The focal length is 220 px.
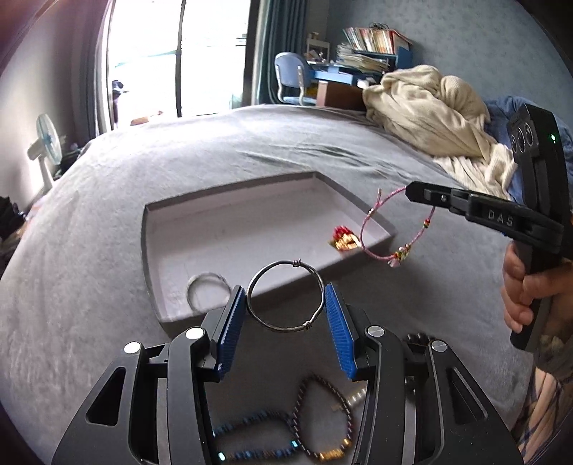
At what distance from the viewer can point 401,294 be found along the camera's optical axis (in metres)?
0.232

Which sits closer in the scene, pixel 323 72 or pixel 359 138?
pixel 359 138

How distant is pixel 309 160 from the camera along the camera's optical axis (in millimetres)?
508

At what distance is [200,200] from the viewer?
0.982ft

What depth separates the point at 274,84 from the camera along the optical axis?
189.8 cm

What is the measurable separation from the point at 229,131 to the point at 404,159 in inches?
25.45

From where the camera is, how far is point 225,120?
778mm

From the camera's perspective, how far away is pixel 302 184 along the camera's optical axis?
38.5 centimetres

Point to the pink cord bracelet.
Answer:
[380,229]

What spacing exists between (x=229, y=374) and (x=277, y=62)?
172.6cm

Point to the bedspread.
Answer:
(90,250)

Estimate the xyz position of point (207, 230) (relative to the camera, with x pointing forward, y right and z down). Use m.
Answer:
(0.280, -0.105, -0.008)

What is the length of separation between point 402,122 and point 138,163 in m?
1.104

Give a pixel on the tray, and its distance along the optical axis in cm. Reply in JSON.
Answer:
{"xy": [149, 258], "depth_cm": 20.8}

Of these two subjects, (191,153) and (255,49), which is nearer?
(191,153)

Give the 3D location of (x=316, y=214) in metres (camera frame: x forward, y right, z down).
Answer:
(0.338, 0.047, -0.034)

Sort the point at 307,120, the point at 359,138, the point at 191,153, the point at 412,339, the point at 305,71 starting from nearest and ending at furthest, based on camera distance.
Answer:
the point at 412,339 < the point at 191,153 < the point at 359,138 < the point at 307,120 < the point at 305,71

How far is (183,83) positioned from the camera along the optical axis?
187.9 centimetres

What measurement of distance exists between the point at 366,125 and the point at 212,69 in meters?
2.008

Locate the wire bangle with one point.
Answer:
(285, 295)

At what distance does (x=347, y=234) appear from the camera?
0.286 m
